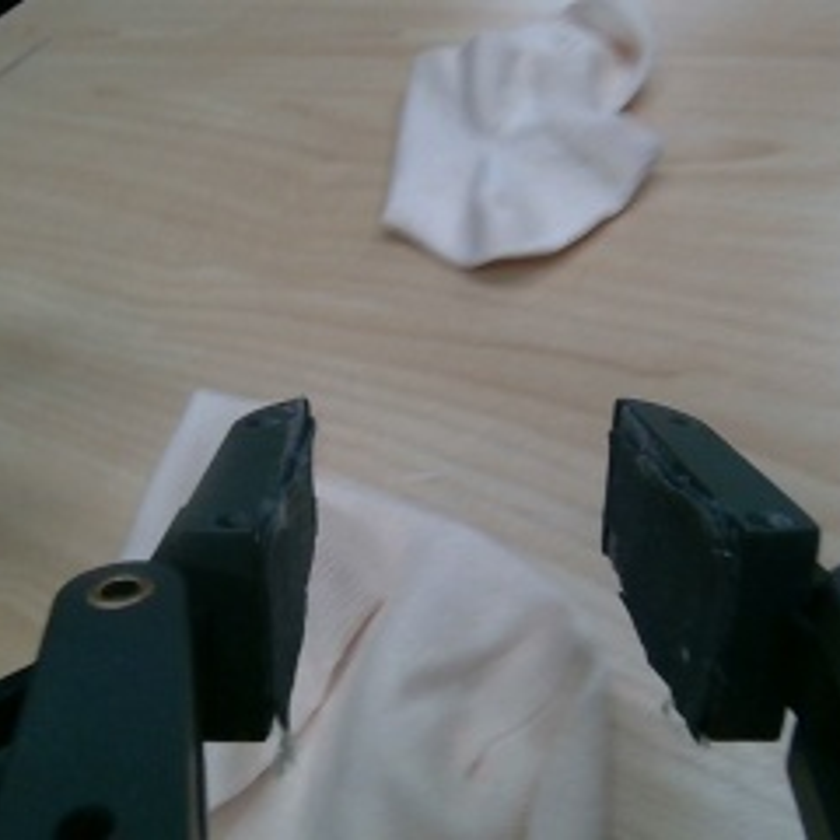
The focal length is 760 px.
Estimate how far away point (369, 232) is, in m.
0.244
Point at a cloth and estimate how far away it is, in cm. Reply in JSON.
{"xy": [523, 162], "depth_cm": 23.3}
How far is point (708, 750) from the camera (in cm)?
13.0
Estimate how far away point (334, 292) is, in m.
0.230
